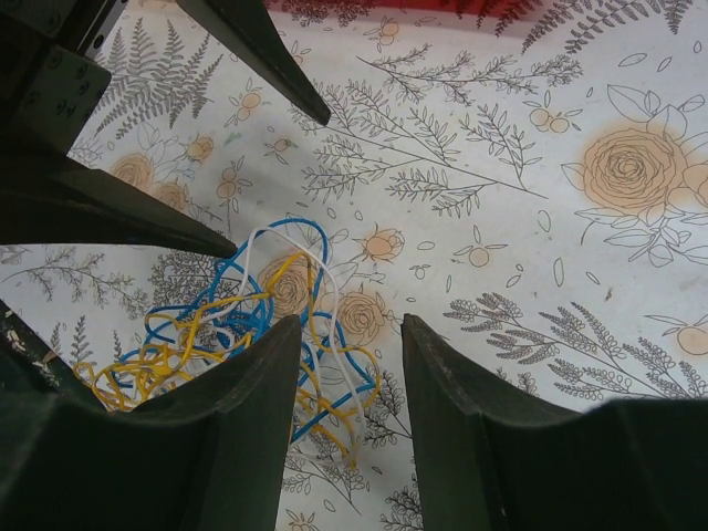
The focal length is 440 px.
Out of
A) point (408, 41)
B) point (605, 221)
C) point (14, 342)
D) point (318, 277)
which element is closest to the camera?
point (605, 221)

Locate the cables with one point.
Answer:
[238, 332]

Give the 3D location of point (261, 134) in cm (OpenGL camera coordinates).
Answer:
(-5.6, 8.2, -26.1)

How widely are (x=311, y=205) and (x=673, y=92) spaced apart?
18.0 cm

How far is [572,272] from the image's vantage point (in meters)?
0.188

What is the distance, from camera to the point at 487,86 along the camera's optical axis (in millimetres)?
225

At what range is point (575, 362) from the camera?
179 millimetres

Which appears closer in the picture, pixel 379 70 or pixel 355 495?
pixel 355 495

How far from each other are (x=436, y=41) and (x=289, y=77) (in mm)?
123

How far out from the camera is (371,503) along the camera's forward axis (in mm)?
188

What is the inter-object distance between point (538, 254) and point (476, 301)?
0.113 ft

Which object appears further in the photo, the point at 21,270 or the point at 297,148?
the point at 21,270

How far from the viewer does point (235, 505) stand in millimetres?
71

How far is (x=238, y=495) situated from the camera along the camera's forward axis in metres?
0.072

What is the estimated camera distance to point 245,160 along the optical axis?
0.852 ft

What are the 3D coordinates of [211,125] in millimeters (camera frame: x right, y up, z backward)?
(-91, 92, -276)

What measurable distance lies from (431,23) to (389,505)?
251 millimetres

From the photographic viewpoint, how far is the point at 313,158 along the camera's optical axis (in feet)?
0.805
